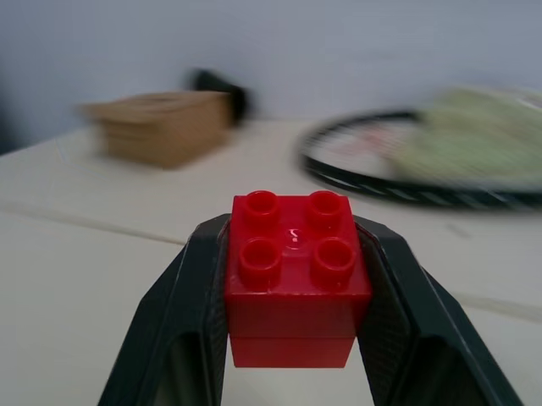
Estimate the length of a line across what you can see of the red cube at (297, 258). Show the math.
Physical size ~ 4.6 cm
Endpoints: (297, 195), (297, 367)
Apparent size = 367 - 195 = 172 px
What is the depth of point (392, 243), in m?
0.071
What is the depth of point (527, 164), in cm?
29.2
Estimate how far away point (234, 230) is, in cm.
8.0
